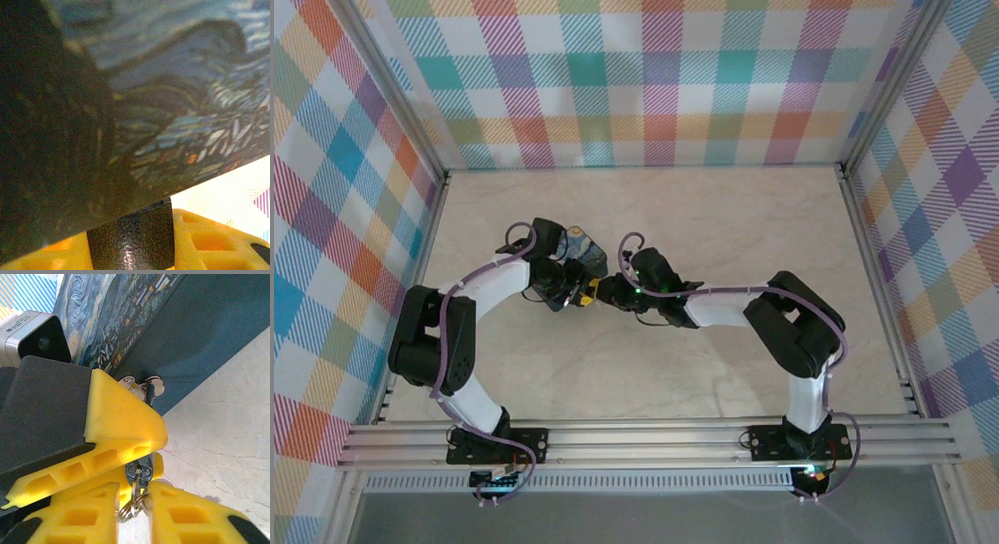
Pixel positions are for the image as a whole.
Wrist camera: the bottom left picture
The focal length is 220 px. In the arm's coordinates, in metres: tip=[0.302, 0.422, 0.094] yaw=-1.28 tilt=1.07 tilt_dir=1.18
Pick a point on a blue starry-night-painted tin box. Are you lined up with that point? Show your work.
Blue starry-night-painted tin box: at (206, 330)
Going straight down, the gripper lands at: (235, 473)
Offset right in the picture: about 0.014 m, ignoring height (the point only appears left of the landing spot because of the viewpoint)
Offset up in the picture: about 0.077 m
Picture right, in the arm's axes = (cos(yaw), sin(yaw)) = (cos(-1.28), sin(-1.28)) = (0.287, -0.958)
Picture up, in the arm's axes = (-sin(yaw), cos(yaw)) = (0.958, 0.287)
Move = offset right * picture right + offset up * picture up = 0.014 * (0.287, -0.958) + 0.077 * (0.958, 0.287) = (0.078, 0.009) m
New position = tip + move = (0.302, 0.422) + (0.078, 0.009) = (0.380, 0.431) m
Distance to move = sqrt(0.078^2 + 0.009^2) = 0.079 m
Lined up (within 0.02 m)? 0.079 >= 0.02, so no
